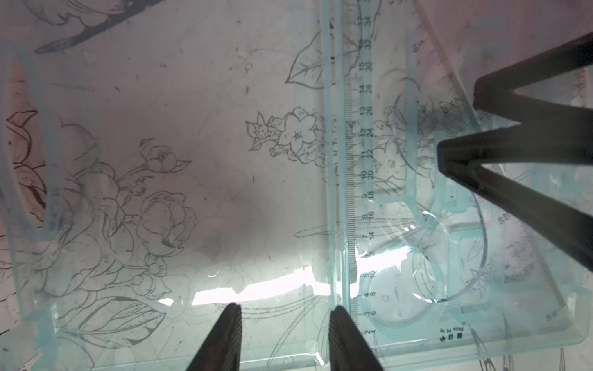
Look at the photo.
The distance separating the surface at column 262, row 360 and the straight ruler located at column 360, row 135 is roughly 5 inches.
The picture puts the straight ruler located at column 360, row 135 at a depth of 6 inches.
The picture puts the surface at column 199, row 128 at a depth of 5 inches.
